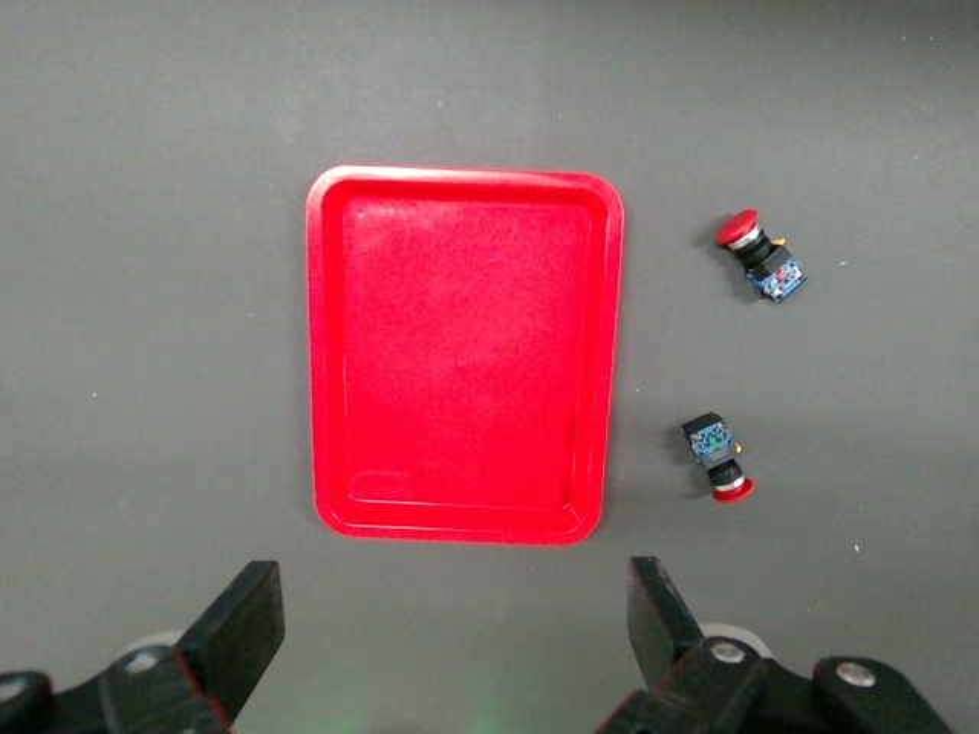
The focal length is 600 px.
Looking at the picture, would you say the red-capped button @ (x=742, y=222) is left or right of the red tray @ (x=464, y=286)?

right

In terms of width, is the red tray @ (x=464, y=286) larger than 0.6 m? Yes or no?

no

